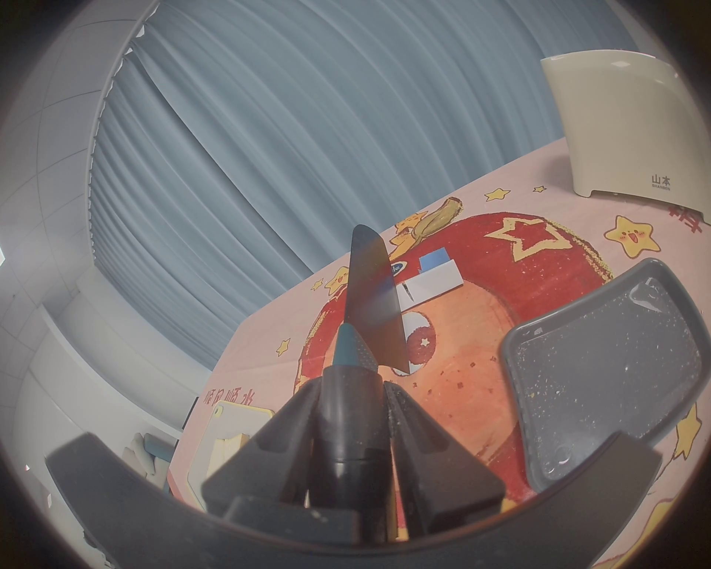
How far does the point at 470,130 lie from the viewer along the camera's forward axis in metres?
0.576

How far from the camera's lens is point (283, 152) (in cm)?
73.3

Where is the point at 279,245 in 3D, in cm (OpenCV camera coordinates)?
(-41.6, -21.7, 101.3)

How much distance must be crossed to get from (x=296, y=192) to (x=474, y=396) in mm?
957

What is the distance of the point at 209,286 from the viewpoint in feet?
4.388

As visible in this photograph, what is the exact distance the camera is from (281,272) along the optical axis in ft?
3.780

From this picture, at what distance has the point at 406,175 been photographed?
74.0 centimetres

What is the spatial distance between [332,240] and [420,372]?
0.897m

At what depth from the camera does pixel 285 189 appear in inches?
32.89

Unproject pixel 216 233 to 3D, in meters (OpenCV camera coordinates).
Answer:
(-0.866, -0.322, 1.022)

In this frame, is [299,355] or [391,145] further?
[391,145]

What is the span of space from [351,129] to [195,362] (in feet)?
12.070

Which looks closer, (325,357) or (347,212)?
(325,357)

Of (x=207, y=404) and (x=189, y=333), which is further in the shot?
(x=189, y=333)

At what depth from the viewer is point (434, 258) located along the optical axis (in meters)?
0.239

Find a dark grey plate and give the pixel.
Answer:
[607,362]

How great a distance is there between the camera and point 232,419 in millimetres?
249

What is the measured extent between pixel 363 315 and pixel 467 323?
3.83 inches

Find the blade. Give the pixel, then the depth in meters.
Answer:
(374,296), 0.135 meters
